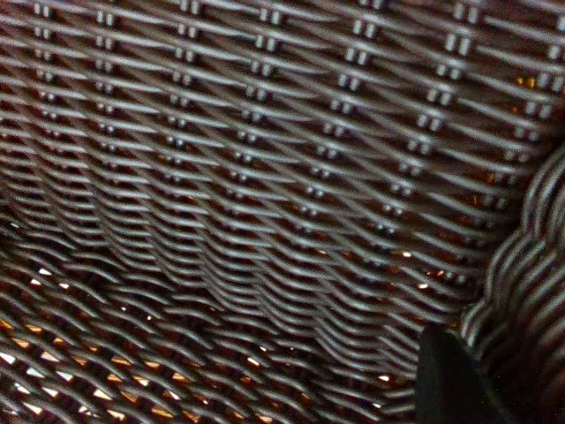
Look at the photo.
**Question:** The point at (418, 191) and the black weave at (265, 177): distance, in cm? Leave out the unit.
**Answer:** 4.5

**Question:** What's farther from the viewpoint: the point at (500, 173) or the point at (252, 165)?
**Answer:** point at (252, 165)

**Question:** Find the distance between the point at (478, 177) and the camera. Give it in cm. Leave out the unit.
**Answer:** 14.1

